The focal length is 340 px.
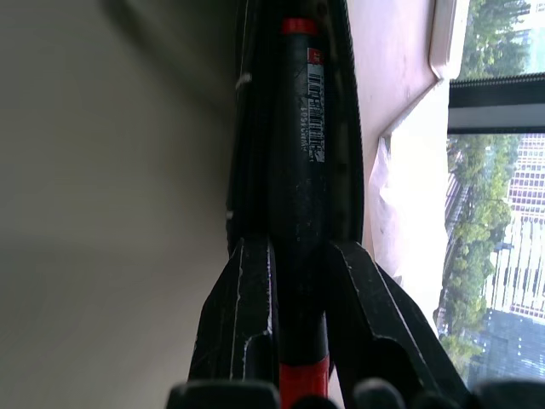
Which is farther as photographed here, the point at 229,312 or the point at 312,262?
the point at 312,262

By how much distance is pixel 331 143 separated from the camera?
10.1 cm

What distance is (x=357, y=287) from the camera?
6.9 cm

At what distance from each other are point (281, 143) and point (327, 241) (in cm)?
3.1

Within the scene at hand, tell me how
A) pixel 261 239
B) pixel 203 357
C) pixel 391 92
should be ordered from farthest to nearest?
1. pixel 391 92
2. pixel 261 239
3. pixel 203 357

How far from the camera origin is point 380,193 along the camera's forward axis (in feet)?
0.991

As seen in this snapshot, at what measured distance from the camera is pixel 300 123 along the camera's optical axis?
0.322 ft

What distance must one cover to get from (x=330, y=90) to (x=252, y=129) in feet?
0.088

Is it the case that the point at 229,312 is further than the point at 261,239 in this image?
No

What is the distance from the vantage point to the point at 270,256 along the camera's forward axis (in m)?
0.082

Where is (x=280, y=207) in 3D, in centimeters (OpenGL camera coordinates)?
(0.4, -0.1, -9.7)

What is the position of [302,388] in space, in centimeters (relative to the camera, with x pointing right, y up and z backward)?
(0.9, -5.0, -9.1)

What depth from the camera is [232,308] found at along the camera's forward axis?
2.48 inches

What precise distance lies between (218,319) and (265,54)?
0.077 metres

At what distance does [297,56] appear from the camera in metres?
0.099

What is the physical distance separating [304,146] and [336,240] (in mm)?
28

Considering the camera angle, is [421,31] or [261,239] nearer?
[261,239]

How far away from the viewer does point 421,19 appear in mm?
398

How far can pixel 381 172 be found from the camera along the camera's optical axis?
0.308 meters

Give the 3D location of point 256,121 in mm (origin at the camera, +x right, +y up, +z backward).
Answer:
(-3, 25, -101)

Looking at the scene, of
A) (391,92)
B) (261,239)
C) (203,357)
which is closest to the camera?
(203,357)

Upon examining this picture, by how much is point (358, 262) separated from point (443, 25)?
466 mm
